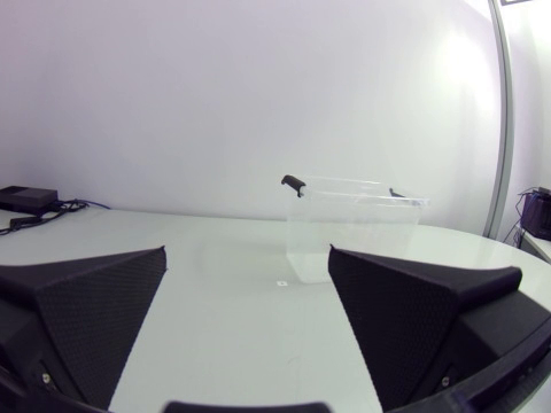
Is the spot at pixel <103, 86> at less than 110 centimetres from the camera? Yes
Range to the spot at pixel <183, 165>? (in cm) Approx. 74.0 centimetres
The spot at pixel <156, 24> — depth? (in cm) Approx. 58.7 centimetres
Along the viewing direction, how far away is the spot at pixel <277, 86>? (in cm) Approx. 73.1 centimetres
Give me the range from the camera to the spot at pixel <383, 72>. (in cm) Approx. 78.8 centimetres
